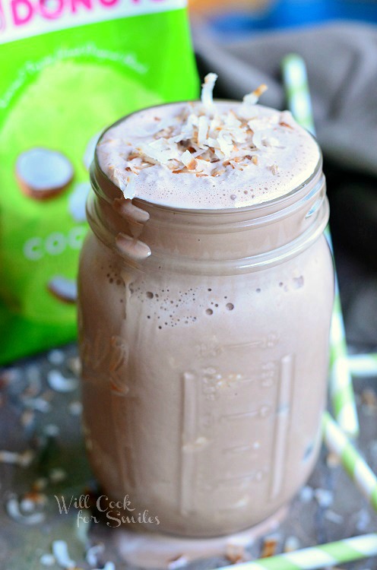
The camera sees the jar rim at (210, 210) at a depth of 12.1 in.
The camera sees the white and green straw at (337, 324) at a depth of 16.9 in.
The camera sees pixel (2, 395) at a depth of 17.7 in.
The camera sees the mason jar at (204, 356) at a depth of 13.0 in.
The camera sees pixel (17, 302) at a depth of 17.9 in.
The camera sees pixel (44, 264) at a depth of 17.8 in.
